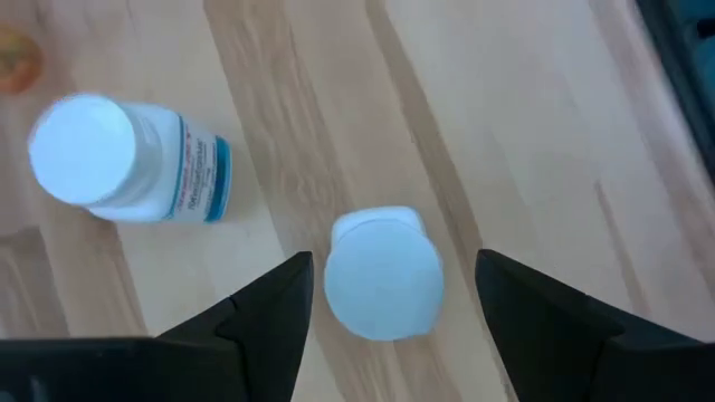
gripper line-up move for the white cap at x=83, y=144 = left 4.2 in, up 1.3 in
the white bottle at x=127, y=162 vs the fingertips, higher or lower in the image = higher
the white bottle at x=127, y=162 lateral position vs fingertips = left 3.6 in
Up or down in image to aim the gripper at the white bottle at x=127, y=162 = up
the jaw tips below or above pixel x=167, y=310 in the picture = above
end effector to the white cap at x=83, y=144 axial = 1.1 in
